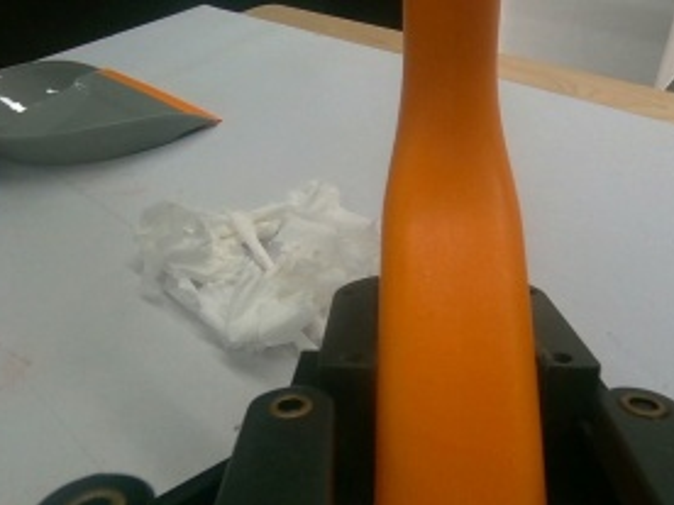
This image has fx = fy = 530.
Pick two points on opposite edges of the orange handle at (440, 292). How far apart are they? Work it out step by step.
Physical span ≈ 2.2 cm
Endpoints: (382, 292), (528, 292)
Span in pixels = 528 - 382 = 146 px
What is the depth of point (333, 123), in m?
0.40
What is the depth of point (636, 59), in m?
1.60
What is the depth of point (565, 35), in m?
1.66
